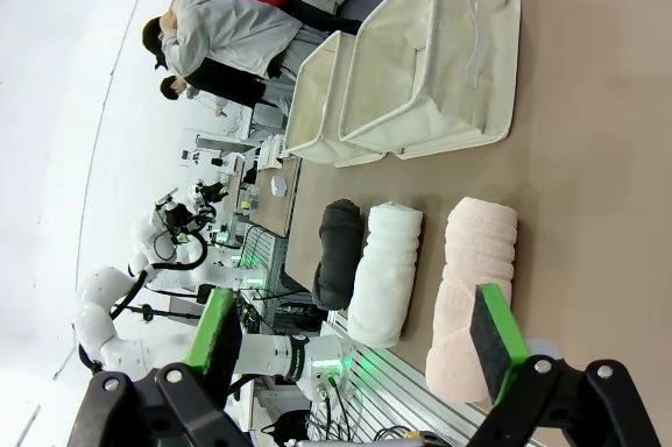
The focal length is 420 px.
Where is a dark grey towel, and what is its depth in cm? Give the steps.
Position in the image: (341, 231)
Edges: (330, 308), (346, 199)
Apparent size = √((346 - 330)² + (308 - 199)²) = 110 px
True size ≈ 20.9 cm
Distance from the camera = focal length · true size / apparent size = 420 · 20.9 / 110 = 79.8 cm
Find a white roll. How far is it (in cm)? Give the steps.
Position in the image: (384, 274)
Edges: (370, 346), (400, 205)
Apparent size = √((400 - 370)² + (346 - 205)²) = 144 px
True size ≈ 21.1 cm
Distance from the camera = focal length · true size / apparent size = 420 · 21.1 / 144 = 61.5 cm
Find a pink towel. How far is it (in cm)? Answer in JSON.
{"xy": [481, 229], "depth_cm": 42.8}
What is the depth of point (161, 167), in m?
4.672
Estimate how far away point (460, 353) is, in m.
0.407
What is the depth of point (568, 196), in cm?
39.8
